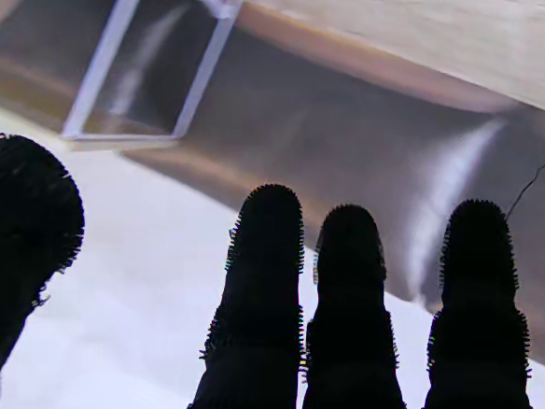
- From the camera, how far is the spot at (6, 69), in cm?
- 69.3 centimeters
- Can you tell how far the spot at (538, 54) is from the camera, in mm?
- 318 millimeters
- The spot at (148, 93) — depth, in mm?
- 609 millimeters
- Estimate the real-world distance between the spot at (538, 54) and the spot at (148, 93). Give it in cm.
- 43.1 centimeters
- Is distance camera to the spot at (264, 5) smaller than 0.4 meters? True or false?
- False
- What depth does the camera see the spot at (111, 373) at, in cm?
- 55.6 centimeters
